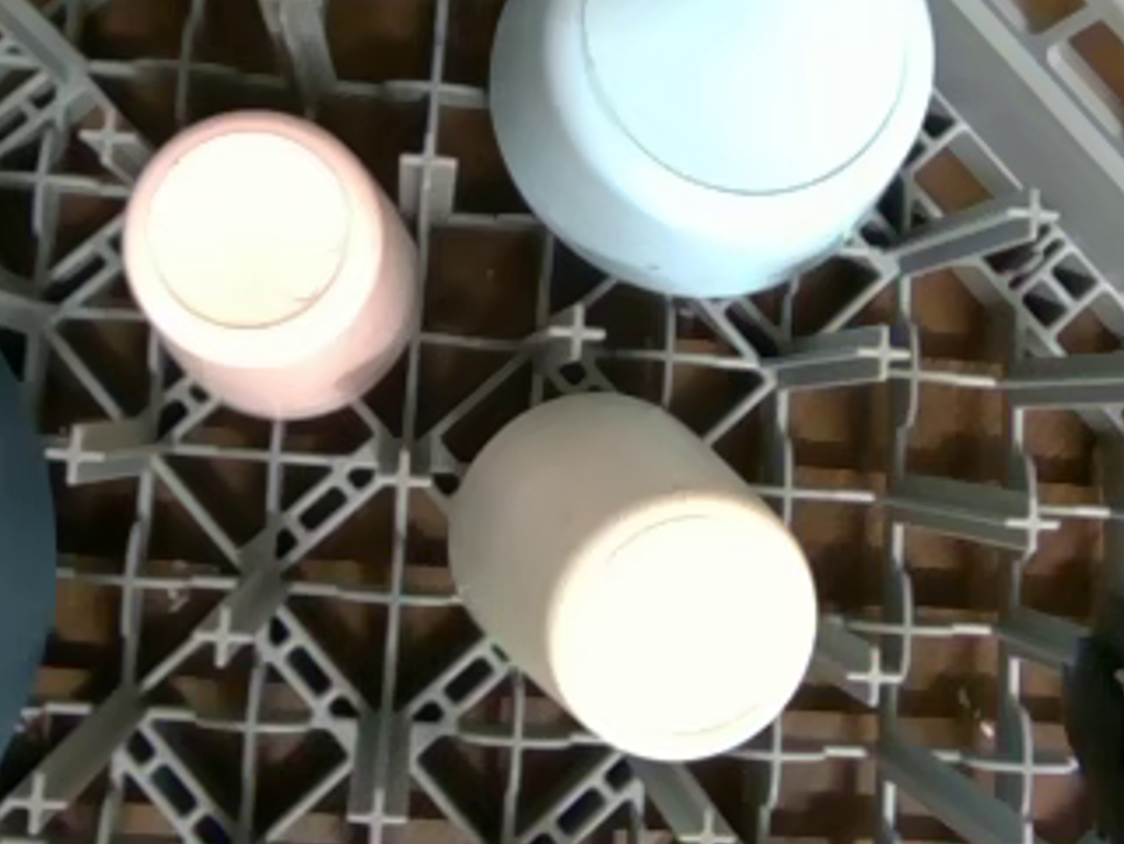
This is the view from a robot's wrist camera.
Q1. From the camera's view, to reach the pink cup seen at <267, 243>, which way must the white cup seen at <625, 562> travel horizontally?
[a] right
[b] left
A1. b

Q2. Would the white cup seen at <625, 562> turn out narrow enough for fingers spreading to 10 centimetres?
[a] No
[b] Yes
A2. b

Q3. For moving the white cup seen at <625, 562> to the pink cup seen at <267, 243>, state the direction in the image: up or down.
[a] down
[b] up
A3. b

